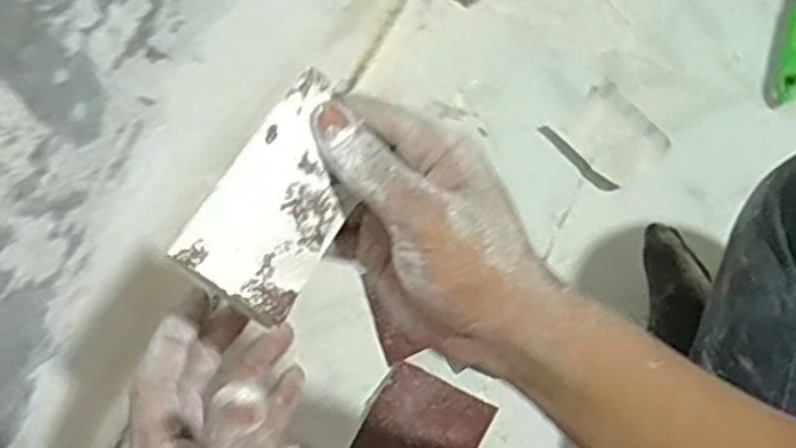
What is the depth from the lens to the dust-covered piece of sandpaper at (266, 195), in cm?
32.9
